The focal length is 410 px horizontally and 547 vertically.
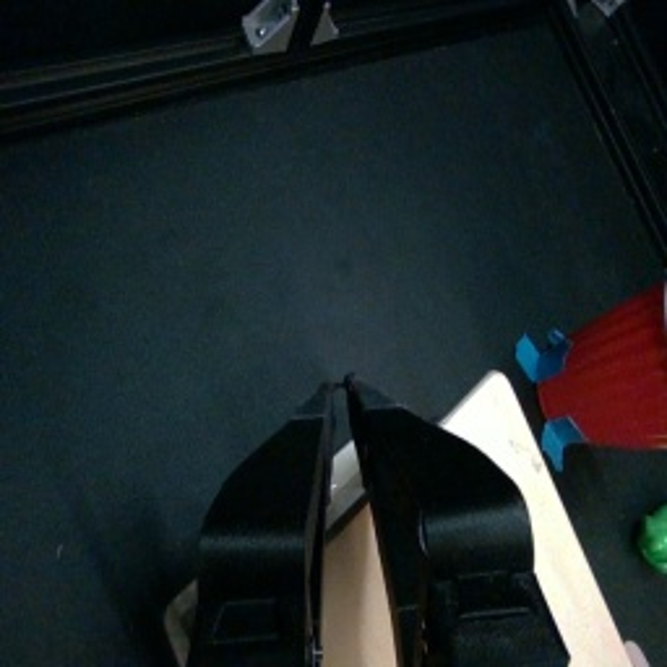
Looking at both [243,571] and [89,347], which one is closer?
[243,571]

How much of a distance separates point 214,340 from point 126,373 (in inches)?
1.87

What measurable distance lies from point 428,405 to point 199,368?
0.505 feet

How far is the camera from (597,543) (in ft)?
1.086

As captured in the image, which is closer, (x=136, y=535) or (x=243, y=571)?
(x=243, y=571)

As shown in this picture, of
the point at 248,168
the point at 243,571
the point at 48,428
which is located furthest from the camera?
the point at 248,168

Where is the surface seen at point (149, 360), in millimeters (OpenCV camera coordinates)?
(-98, 10, 216)

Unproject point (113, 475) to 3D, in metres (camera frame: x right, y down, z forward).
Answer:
(-0.108, 0.051, 0.198)

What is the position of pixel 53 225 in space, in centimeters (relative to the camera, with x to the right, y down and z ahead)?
(-14.8, -4.4, 21.2)

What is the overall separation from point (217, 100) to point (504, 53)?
320 mm

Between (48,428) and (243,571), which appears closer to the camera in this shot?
(243,571)

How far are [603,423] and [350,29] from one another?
0.292 metres

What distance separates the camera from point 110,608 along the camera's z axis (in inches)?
7.31

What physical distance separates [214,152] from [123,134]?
0.172 ft

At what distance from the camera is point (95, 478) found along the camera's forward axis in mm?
195

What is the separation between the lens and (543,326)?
0.354m

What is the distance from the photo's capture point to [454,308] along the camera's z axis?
31.6 cm

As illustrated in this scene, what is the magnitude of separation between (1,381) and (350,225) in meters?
0.210

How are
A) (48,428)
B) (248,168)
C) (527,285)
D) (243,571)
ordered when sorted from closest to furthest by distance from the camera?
(243,571) → (48,428) → (248,168) → (527,285)

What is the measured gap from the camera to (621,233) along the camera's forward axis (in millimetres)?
444

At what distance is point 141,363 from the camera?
0.215 metres

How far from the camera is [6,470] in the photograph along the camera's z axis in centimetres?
18.1

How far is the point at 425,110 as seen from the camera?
0.354 metres
